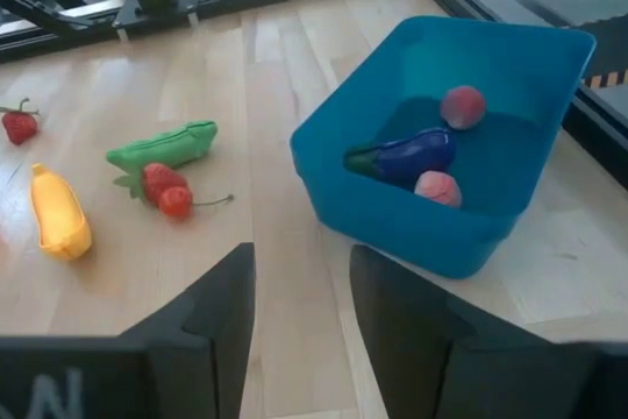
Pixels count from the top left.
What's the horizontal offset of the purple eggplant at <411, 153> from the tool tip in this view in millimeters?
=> right by 89 millimetres
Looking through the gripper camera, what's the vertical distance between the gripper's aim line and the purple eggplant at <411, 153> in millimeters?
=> up by 1 millimetre
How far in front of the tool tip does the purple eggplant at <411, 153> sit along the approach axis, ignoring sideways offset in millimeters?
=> 159 millimetres
